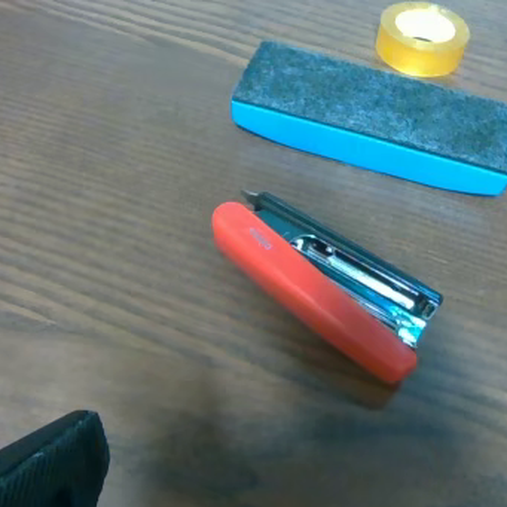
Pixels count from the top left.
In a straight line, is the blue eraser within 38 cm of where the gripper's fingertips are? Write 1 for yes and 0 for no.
1
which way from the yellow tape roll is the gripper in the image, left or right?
Left.
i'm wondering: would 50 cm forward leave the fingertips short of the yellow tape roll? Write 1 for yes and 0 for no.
0
